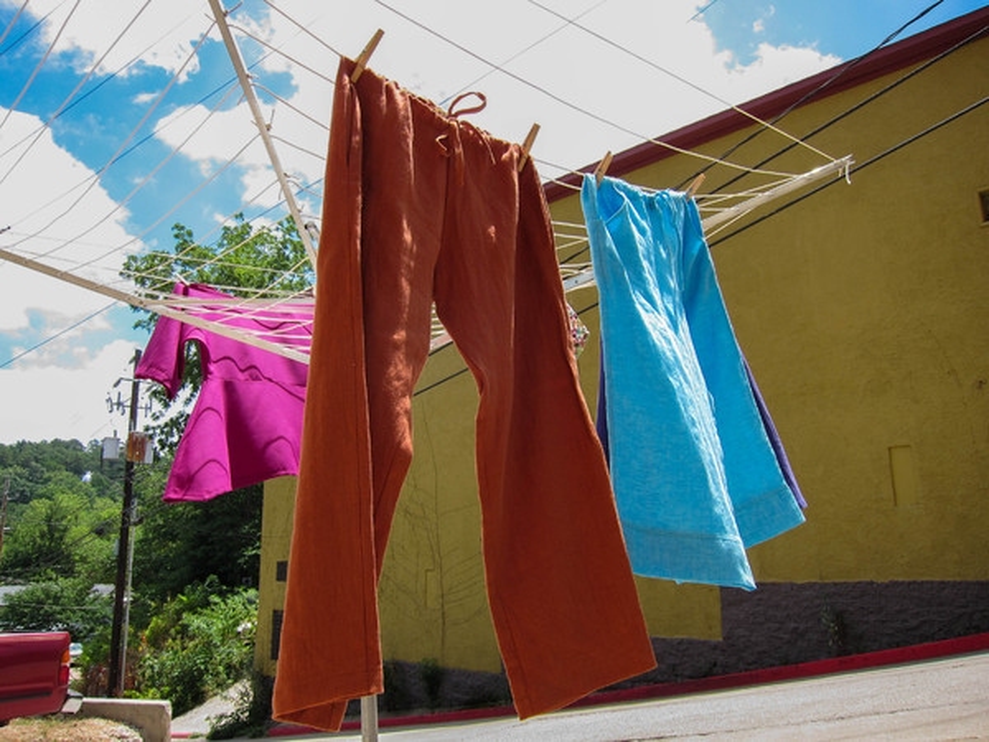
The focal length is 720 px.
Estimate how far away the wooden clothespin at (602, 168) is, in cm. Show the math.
Endpoints: (611, 152), (596, 183)
Actual size ≈ 12.6 cm
Size in pixels = √((611 − 596)² + (183 − 152)²) = 34 px
Depth = focal length × actual size / size in pixels = 720 × 12.6 / 34 = 266.8 cm
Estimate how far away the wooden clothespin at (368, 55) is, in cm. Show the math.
Endpoints: (380, 28), (351, 80)
Actual size ≈ 15.0 cm
Size in pixels = √((380 − 351)² + (80 − 28)²) = 60 px
Depth = focal length × actual size / size in pixels = 720 × 15.0 / 60 = 180.0 cm
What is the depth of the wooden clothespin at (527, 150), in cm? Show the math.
Endpoints: (538, 123), (519, 171)
Actual size ≈ 15.9 cm
Size in pixels = √((538 − 519)² + (171 − 123)²) = 52 px
Depth = focal length × actual size / size in pixels = 720 × 15.9 / 52 = 220.2 cm
